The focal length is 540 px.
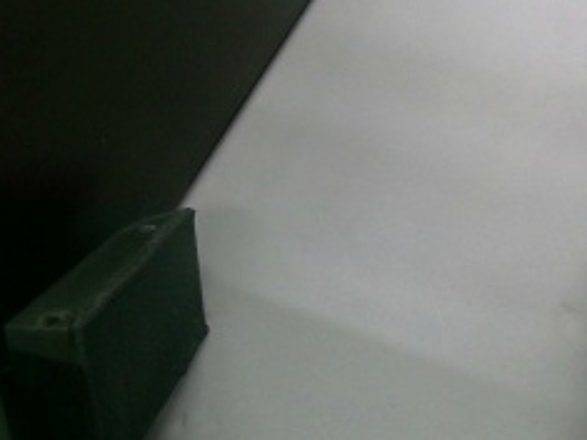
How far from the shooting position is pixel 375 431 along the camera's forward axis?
0.371 ft

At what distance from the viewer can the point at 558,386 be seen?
0.109 m

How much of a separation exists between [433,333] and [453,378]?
0.011 metres

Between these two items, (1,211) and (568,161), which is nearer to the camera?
(1,211)

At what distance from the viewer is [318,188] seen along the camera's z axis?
0.141 metres

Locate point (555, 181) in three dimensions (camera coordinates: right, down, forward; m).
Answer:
(0.066, -0.010, 0.129)

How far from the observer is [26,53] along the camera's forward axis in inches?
3.80

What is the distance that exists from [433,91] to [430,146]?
0.72 inches

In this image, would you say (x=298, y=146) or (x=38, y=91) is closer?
(x=38, y=91)

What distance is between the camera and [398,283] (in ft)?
0.412

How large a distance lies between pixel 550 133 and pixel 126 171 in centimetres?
10.5

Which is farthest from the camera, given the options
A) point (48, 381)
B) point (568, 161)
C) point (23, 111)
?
point (568, 161)

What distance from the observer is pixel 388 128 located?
5.69 inches

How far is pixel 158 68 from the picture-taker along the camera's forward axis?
0.403ft

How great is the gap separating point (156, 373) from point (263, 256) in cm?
5.3

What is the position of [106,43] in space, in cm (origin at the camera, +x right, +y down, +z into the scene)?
(-3.5, -3.4, 10.9)

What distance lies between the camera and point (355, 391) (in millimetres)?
117

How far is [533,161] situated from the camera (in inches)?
5.21

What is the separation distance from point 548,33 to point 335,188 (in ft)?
0.261

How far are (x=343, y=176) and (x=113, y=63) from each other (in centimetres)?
5.9

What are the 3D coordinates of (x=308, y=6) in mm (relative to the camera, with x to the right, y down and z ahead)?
(5, -67, 169)

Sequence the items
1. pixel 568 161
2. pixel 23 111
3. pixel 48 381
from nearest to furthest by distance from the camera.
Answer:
pixel 48 381
pixel 23 111
pixel 568 161

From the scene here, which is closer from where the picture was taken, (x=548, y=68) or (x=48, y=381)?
(x=48, y=381)
